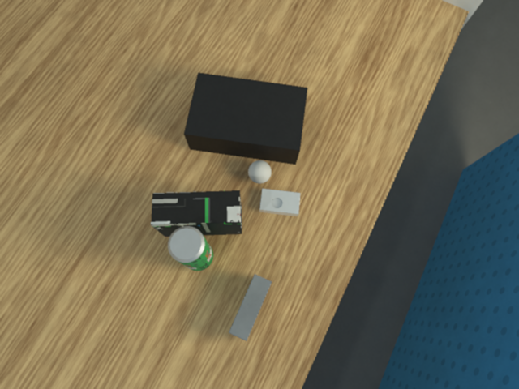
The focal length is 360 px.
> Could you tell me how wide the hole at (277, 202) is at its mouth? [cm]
2
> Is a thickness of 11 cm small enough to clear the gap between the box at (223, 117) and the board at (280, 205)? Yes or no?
no
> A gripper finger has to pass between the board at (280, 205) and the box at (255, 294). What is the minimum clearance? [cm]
12
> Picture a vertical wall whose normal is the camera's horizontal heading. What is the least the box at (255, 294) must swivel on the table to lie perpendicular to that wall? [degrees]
21
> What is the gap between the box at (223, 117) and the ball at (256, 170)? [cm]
1
